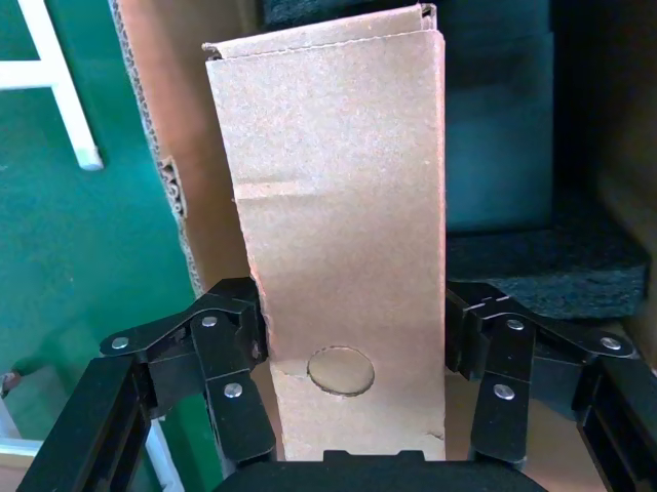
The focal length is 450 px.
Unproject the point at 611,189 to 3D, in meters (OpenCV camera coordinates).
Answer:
(0.258, -0.052, 0.415)

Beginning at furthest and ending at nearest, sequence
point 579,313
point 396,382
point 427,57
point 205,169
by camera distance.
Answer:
point 579,313 > point 205,169 > point 396,382 > point 427,57

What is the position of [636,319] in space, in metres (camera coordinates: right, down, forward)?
(0.250, 0.060, 0.367)

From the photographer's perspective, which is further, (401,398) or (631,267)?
(631,267)

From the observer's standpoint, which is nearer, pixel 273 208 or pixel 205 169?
pixel 273 208

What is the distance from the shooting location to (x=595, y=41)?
421 millimetres

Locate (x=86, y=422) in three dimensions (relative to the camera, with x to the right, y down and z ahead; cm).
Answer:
(-4.7, 3.5, 8.5)

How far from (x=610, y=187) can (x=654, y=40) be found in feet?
0.442

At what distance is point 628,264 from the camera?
0.347 meters

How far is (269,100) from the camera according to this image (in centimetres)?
11.3

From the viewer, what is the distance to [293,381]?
0.477 ft

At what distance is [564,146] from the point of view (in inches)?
20.33

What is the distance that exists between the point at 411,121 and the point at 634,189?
347 millimetres

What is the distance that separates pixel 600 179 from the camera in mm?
438

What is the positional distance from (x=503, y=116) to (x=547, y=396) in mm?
347

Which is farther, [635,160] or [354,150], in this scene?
[635,160]

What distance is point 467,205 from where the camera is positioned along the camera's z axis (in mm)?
449

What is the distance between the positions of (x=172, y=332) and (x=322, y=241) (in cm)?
4.8

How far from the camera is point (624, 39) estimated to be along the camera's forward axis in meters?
0.366

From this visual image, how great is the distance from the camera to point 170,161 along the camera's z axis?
231 millimetres

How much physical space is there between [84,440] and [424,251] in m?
0.090

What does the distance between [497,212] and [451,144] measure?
0.273 feet

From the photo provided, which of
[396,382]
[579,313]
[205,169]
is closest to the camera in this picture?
[396,382]
